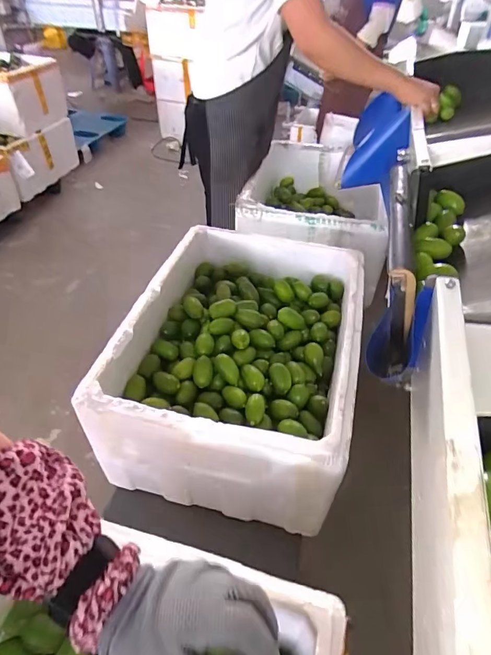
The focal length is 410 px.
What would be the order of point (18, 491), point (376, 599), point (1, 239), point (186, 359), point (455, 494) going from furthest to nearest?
point (1, 239) > point (376, 599) > point (186, 359) > point (18, 491) > point (455, 494)

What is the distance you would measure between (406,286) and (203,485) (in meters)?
0.495

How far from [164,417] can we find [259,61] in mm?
965

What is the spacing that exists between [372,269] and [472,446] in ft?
2.988

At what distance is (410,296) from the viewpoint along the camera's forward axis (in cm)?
49.4

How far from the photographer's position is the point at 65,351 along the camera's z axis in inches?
65.06

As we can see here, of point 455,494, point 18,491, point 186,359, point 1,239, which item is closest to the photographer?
point 455,494

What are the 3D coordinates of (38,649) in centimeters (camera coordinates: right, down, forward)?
(-25.7, 40.0, 51.0)

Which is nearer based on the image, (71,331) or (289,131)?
(71,331)

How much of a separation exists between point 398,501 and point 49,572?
3.117 feet

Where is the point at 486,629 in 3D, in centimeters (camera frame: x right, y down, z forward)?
(13.2, 16.5, 22.5)

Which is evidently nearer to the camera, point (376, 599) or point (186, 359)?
point (186, 359)

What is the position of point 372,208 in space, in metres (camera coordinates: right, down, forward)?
(0.452, -0.424, 1.458)

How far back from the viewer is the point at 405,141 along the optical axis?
3.239ft

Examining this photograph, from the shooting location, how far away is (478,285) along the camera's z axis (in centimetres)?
65.0

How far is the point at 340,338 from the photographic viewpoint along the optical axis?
0.809 m

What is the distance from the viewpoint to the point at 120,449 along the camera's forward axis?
719 millimetres

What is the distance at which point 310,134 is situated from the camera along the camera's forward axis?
223.6 centimetres

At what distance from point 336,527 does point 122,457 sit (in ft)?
2.180

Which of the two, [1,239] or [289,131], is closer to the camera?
[1,239]

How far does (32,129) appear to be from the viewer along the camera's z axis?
221.2cm

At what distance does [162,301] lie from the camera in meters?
1.083

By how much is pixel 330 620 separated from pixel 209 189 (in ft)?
4.095
